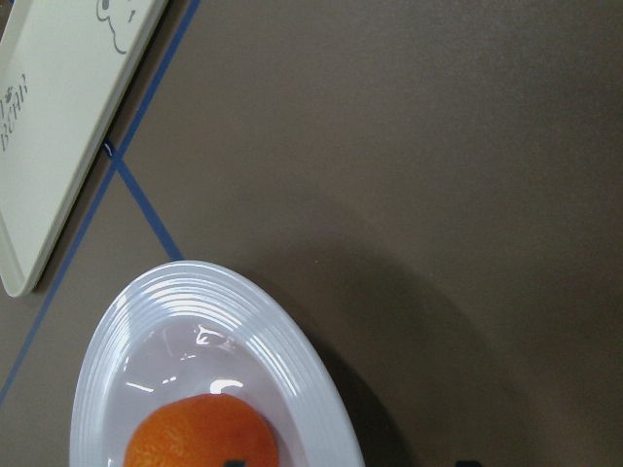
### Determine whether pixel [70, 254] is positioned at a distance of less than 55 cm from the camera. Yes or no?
Yes

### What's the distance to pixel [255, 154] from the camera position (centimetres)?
26 cm

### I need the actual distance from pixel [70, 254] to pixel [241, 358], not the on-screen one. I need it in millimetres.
235 mm

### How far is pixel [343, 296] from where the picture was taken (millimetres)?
212 mm

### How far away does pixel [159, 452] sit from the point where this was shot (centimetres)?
19 cm

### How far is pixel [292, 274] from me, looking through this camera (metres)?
0.23 m

